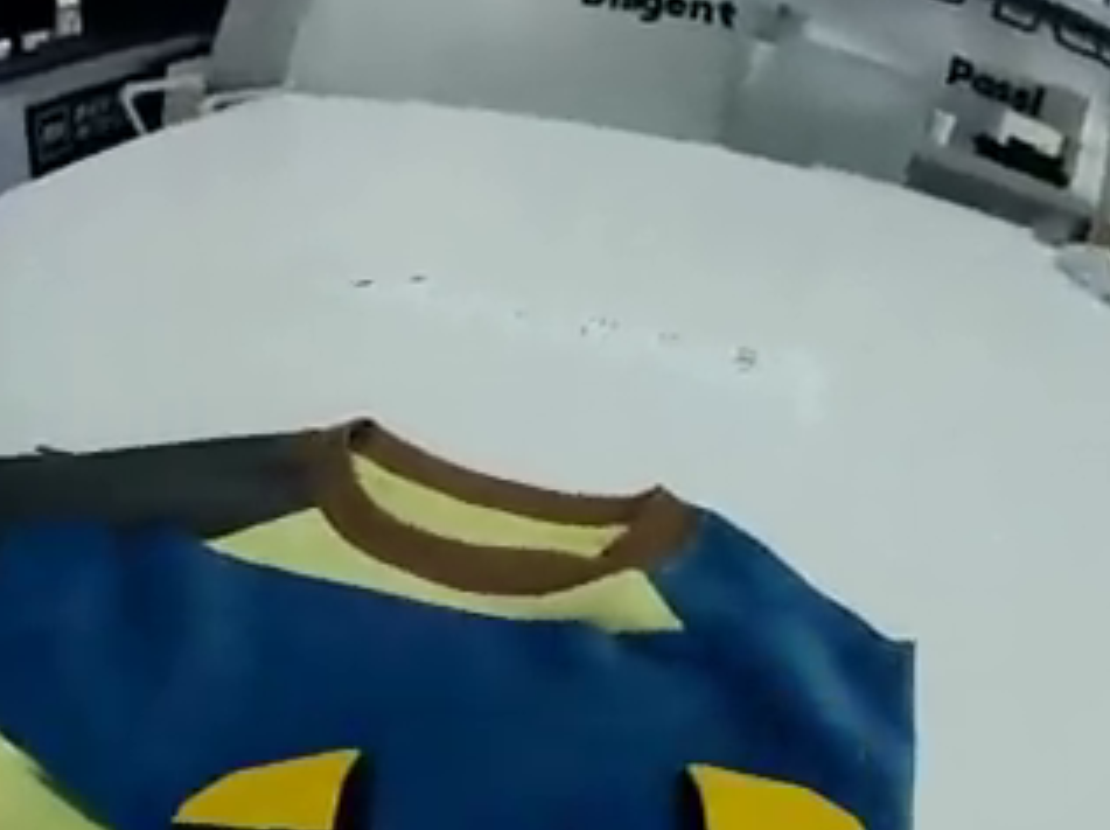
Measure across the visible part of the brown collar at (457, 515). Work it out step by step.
Actual span ≈ 13.2 cm
Edge pixels: (314, 482), (658, 562)
Apparent span = √((658 − 314)² + (562 − 482)²) = 353 px
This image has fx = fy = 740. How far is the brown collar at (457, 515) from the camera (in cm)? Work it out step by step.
Distance from the camera = focal length × actual span ÷ apparent span = 740 × 13.2 ÷ 353 = 27.7 cm
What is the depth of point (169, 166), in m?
0.658
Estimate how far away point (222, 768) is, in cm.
17.2
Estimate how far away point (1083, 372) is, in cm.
45.1
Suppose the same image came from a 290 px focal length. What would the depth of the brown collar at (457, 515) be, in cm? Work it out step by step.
Distance from the camera = focal length × actual span ÷ apparent span = 290 × 13.2 ÷ 353 = 10.8 cm
